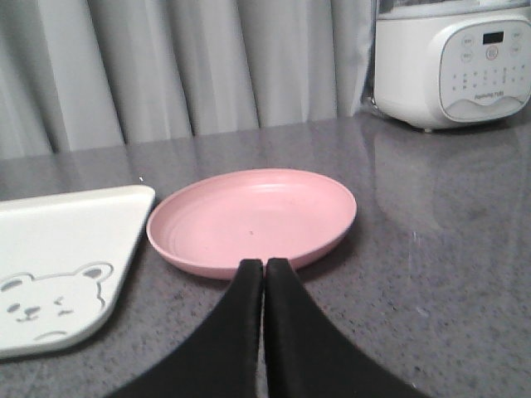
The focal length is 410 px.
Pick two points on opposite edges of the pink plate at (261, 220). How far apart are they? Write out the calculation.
True size ≈ 19.0 cm
Edges: (148, 237), (356, 206)
Size in the image = √((356 - 148)² + (237 - 206)²) = 210 px
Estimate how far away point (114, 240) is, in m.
0.414
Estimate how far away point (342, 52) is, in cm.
77.1
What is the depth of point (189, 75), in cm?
76.1
